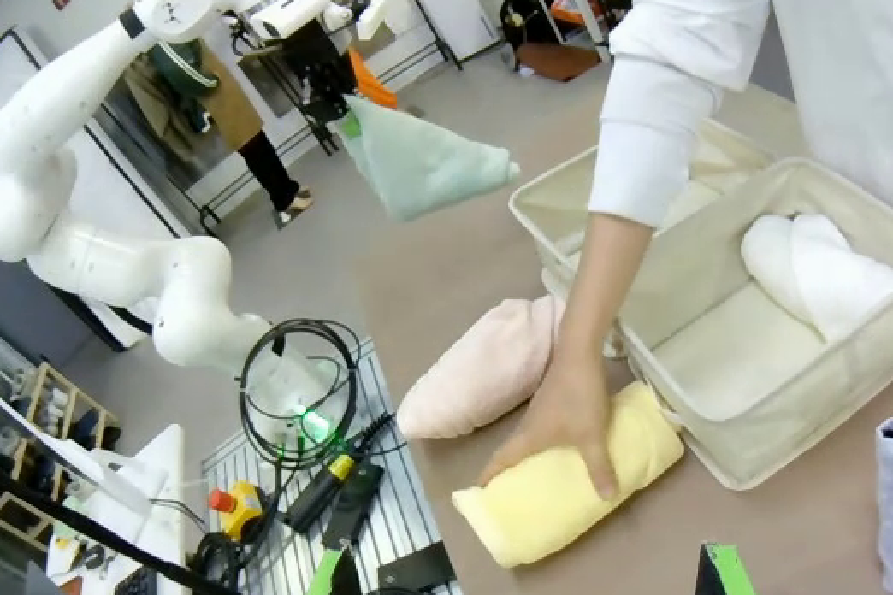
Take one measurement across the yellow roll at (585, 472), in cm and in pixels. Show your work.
Actual span ≈ 20.8 cm
Opposite edges: (479, 538), (667, 422)
Apparent span = √((667 - 479)² + (538 - 422)²) = 221 px
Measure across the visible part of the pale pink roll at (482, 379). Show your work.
Actual span ≈ 22.5 cm
Opposite edges: (424, 438), (561, 301)
Apparent span = √((561 - 424)² + (438 - 301)²) = 194 px
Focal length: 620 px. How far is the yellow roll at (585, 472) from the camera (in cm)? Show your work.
Distance = focal length × actual span / apparent span = 620 × 20.8 / 221 = 58.4 cm
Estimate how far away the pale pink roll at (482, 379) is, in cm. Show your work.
Distance = focal length × actual span / apparent span = 620 × 22.5 / 194 = 71.9 cm
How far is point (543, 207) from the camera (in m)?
0.789
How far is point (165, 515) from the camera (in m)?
1.048
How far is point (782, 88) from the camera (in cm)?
239.5
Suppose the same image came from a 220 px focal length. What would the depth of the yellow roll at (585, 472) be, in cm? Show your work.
Distance = focal length × actual span / apparent span = 220 × 20.8 / 221 = 20.7 cm
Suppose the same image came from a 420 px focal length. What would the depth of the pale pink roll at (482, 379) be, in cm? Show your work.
Distance = focal length × actual span / apparent span = 420 × 22.5 / 194 = 48.7 cm
